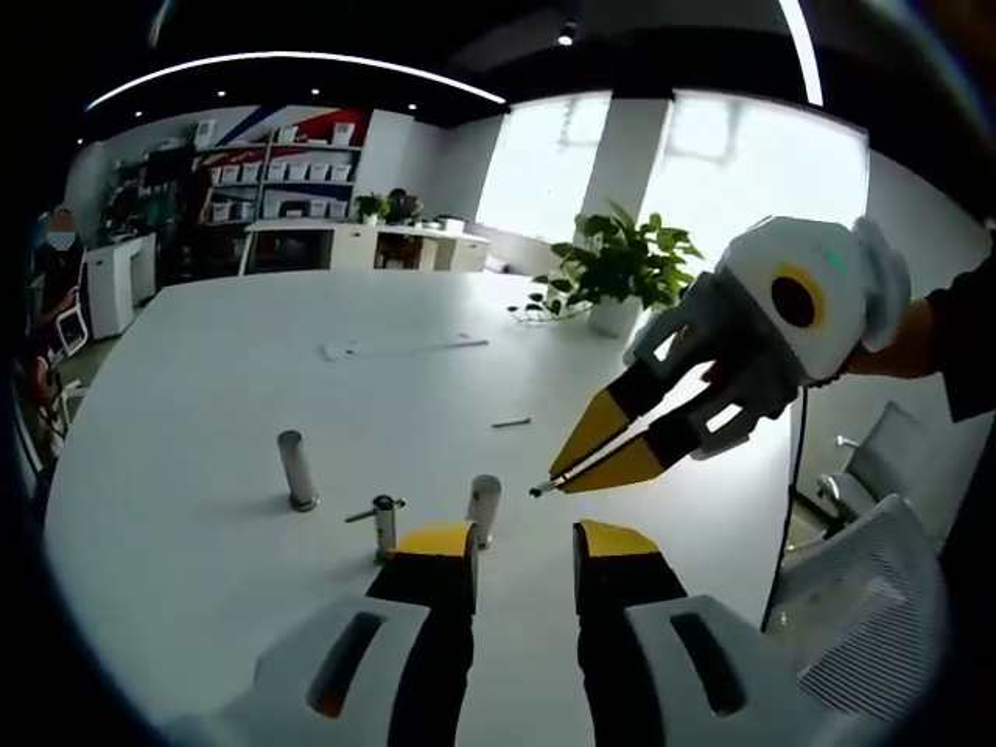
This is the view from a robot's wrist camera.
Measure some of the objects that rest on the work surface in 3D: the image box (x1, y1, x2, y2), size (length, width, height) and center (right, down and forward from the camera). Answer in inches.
metal cylinder: [277, 430, 319, 512], [0.9, 0.6, 2.5], [-5.9, 3.0, 8.0] in

